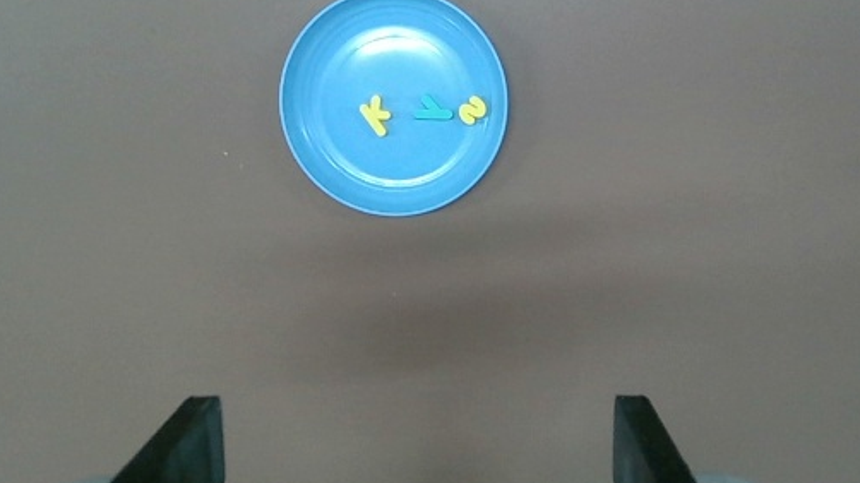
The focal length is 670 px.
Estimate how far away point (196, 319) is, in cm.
63.2
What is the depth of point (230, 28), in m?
0.591
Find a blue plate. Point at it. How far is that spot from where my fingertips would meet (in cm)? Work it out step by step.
Where the fingertips would meet: at (421, 410), depth ≈ 16.4 cm
Blue plate: at (394, 84), depth ≈ 58.8 cm
Ahead = object depth - fingertip depth = 58.8 - 16.4 = 42.4 cm
Right of the fingertips ≈ -5.0 cm
Down from the fingertips ≈ -12.9 cm
Distance = √(ahead² + right² + down²) = √(42.4² + (-5.0)² + (-12.9)²) = 44.6 cm
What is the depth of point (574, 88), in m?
0.592
